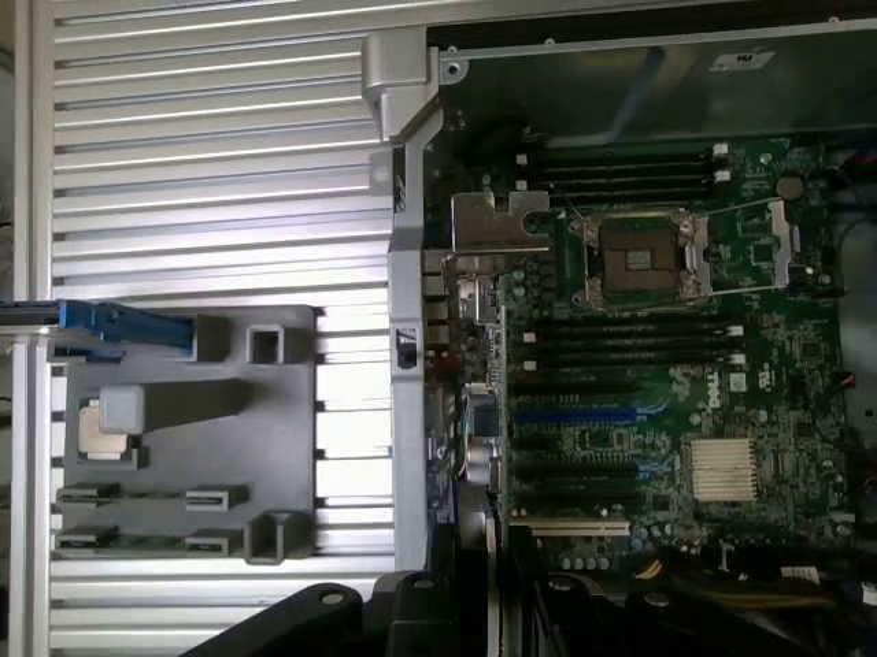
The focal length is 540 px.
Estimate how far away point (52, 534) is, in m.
0.461
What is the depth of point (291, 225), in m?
0.456
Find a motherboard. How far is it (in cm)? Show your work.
Pixel: (674, 379)
Edges: (662, 145), (683, 551)
Span in pixels = sqrt((683 - 662)**2 + (551 - 145)**2) = 407 px
Actual span ~ 30.7 cm
Depth = focal length * actual span / span in pixels = 540 * 30.7 / 407 = 40.7 cm
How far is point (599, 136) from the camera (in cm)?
41.0
